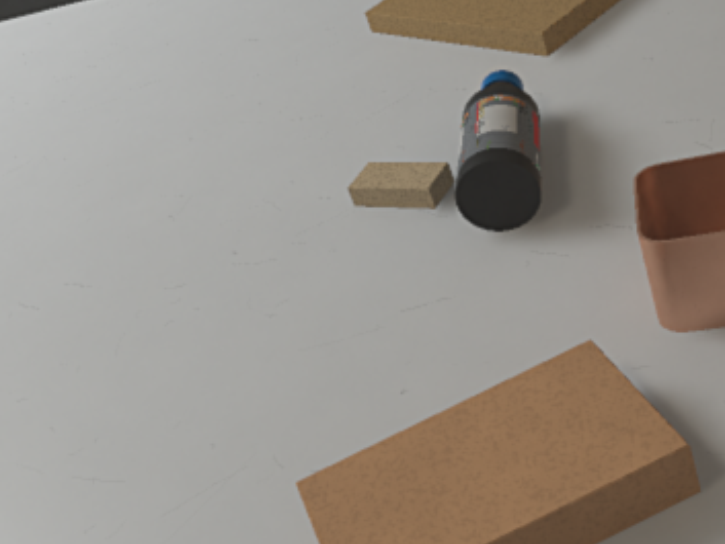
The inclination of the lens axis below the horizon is 33°.
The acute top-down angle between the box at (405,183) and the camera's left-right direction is 30°.
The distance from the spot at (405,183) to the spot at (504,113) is 8 centimeters.
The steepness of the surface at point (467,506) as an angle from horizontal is 0°.
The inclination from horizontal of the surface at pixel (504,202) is 90°.
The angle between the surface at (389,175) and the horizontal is 0°.
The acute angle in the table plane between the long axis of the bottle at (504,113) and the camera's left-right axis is 83°.
